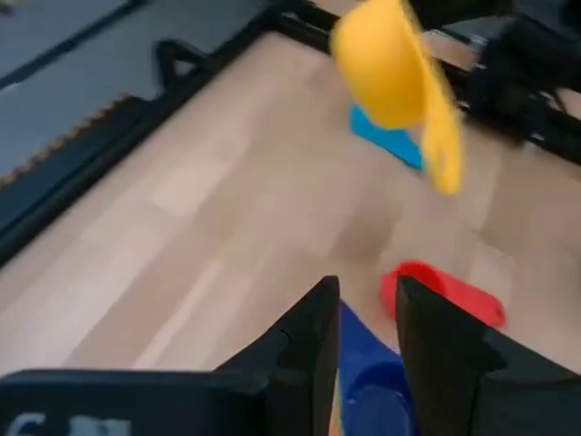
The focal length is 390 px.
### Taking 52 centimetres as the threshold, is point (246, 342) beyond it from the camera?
no

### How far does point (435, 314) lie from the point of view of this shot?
7.7 centimetres

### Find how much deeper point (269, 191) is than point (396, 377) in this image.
14.6 centimetres

